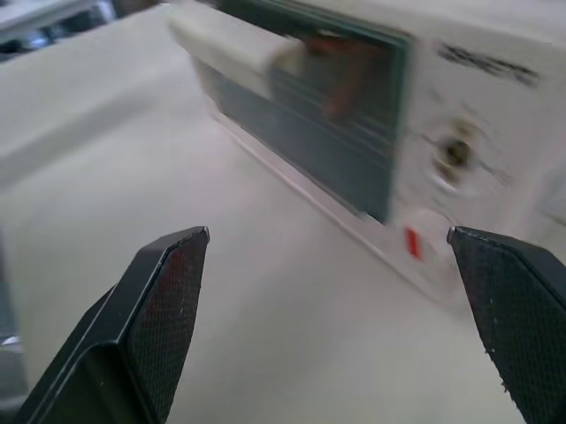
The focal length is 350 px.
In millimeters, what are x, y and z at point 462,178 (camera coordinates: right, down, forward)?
(85, -15, 161)

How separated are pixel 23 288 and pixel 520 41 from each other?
390mm

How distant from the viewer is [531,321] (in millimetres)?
68

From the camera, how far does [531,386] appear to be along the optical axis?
0.067 metres

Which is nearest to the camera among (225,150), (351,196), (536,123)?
(536,123)

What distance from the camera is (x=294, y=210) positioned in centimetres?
32.5

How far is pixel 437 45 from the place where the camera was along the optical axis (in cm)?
13.4

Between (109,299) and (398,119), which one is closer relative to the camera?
(109,299)

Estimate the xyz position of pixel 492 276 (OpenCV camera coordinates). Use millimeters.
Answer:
(50, 15, 81)

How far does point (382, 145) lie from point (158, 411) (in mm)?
169

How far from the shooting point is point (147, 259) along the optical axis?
0.074 metres

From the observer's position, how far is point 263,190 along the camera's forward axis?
13.75 inches

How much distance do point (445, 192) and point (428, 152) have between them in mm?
22

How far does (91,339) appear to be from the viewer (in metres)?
0.057

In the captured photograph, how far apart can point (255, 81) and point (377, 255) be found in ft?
0.535

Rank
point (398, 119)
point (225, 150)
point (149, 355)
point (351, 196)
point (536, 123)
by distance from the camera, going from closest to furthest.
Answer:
point (149, 355)
point (536, 123)
point (398, 119)
point (351, 196)
point (225, 150)

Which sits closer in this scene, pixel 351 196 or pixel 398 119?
pixel 398 119

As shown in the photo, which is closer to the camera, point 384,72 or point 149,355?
point 149,355

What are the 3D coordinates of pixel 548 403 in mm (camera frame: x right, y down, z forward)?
(51, 36, 65)

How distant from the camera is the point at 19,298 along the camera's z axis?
307mm

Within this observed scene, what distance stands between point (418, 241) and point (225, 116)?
244mm

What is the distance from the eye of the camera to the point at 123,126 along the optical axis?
464 mm

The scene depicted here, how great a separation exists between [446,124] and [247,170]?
0.806 feet
